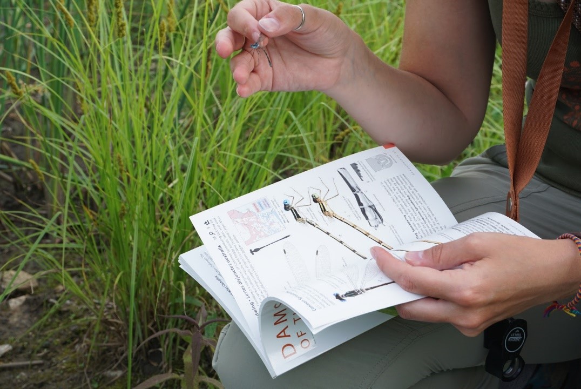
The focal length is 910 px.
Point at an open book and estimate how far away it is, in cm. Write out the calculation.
Pixel: (322, 251)
Edges: (214, 297), (505, 216)
Apparent size = sqrt((505 - 214)^2 + (297 - 216)^2) = 302 px
Physical size: about 24.0 cm
Distance from the camera = focal length * physical size / apparent size = 910 * 24.0 / 302 = 72.3 cm
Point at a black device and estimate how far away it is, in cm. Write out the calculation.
Pixel: (505, 348)
Edges: (502, 380), (509, 317)
Apparent size = sqrt((509 - 502)^2 + (380 - 317)^2) = 63 px
Physical size: about 5.0 cm
Distance from the camera = focal length * physical size / apparent size = 910 * 5.0 / 63 = 72.2 cm
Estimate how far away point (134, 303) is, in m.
0.903
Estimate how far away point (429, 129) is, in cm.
86.8
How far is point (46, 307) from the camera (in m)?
1.026
